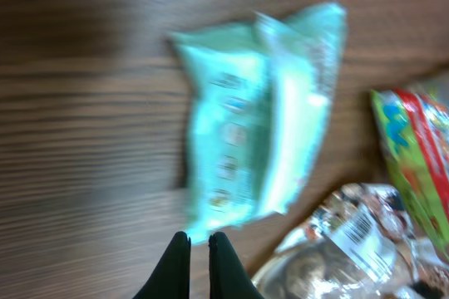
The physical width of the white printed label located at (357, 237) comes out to 1.2 in.
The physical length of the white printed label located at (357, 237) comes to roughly 1.9 in.
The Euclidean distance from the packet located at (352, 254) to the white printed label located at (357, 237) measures 0.6 in.
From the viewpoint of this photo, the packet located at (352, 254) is 8.3 in away.
